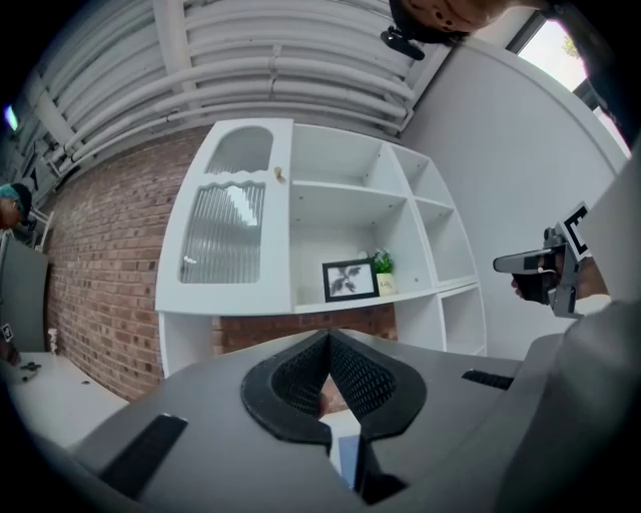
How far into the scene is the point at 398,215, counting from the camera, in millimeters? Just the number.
519
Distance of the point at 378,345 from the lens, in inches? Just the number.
3.2
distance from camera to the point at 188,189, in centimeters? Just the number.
29.5
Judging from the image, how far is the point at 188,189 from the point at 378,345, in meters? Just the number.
0.492
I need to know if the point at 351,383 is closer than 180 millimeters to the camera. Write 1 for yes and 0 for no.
1
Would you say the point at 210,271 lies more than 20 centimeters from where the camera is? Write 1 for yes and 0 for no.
1
